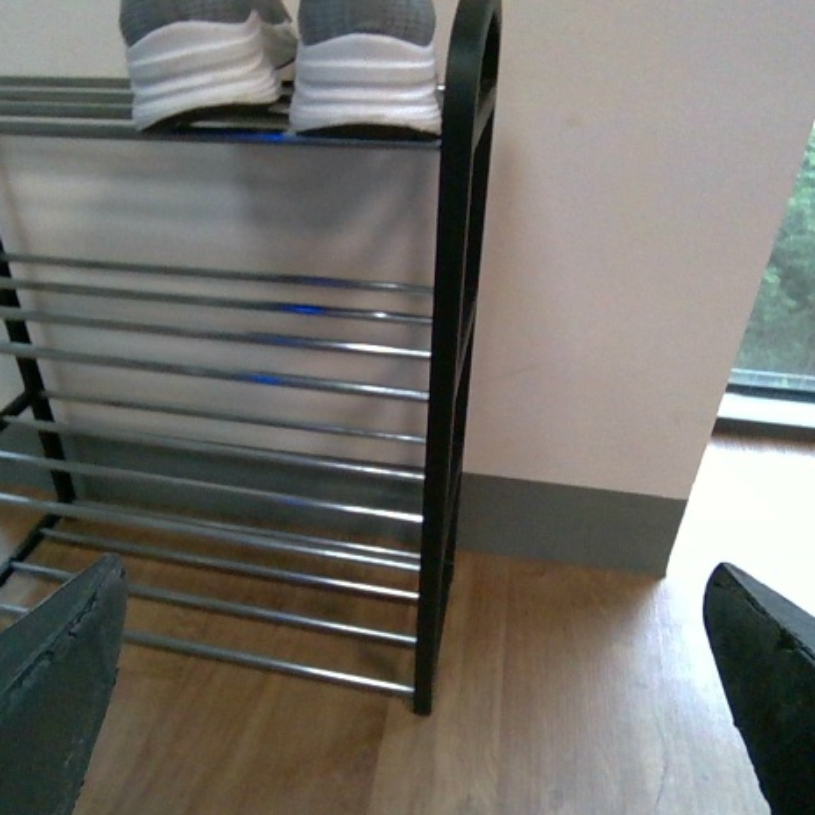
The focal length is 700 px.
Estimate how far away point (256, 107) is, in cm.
39.1
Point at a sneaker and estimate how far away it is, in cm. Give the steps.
Location: (365, 55)
Endpoints: (297, 64), (435, 64)
Size in pixels = 435 - 297 = 138 px
Physical size ~ 7.5 cm
Depth = focal length * physical size / size in pixels = 700 * 7.5 / 138 = 38.0 cm
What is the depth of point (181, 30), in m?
0.376
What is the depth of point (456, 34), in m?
0.347
